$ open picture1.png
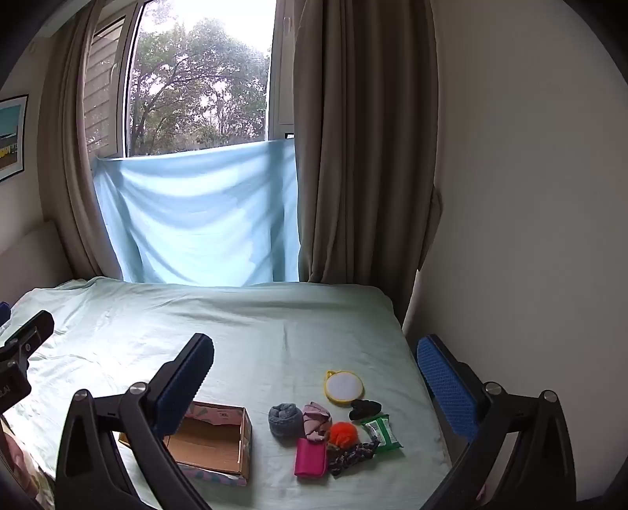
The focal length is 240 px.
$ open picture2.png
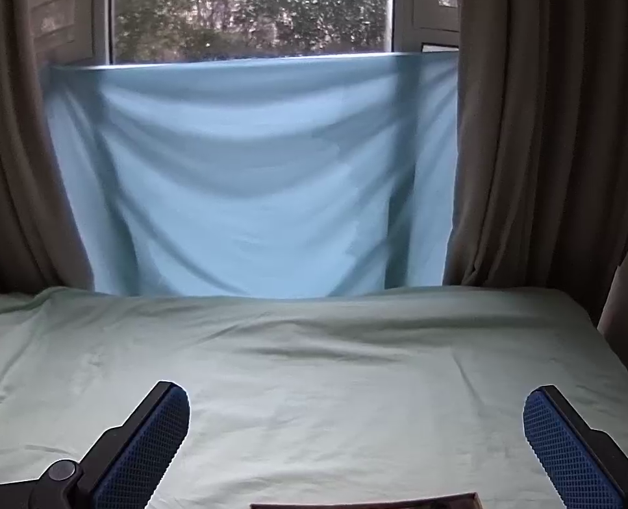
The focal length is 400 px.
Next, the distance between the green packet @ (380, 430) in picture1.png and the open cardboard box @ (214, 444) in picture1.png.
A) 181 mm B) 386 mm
B
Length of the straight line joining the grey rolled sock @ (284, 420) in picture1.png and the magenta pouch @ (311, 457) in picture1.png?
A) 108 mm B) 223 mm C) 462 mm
A
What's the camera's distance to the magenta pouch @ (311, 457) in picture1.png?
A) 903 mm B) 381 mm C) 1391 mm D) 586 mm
B
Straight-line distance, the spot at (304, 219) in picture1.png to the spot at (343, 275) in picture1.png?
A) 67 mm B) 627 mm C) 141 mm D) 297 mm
D
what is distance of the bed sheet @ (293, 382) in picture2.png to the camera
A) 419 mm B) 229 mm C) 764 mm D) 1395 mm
C
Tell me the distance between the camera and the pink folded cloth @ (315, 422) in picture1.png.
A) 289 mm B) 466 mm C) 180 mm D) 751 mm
B
